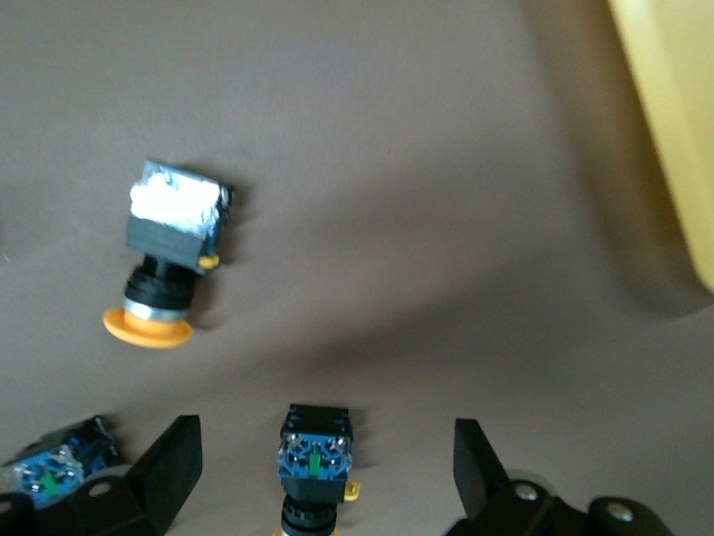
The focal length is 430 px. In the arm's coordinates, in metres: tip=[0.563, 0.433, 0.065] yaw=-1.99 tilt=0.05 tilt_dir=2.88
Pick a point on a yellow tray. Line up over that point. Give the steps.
Yellow tray: at (675, 97)
Spot straight below the gripper: (337, 360)
Gap right in the image ≈ 0.145 m
Gap up in the image ≈ 0.126 m
Image right, in the arm's axes = (cos(yaw), sin(yaw)) = (cos(-1.99), sin(-1.99)) = (-0.407, -0.913)
Image up, in the arm's axes = (-sin(yaw), cos(yaw)) = (0.913, -0.407)
Move = gap right × image right + gap up × image up = 0.145 × (-0.407, -0.913) + 0.126 × (0.913, -0.407) = (0.056, -0.184) m
Target = tip + move = (0.563, 0.433) + (0.056, -0.184) = (0.619, 0.249) m
Length of the move = √(0.056² + (-0.184)²) = 0.192 m
Already lined up (within 0.02 m)? 0.192 ≥ 0.02, so no
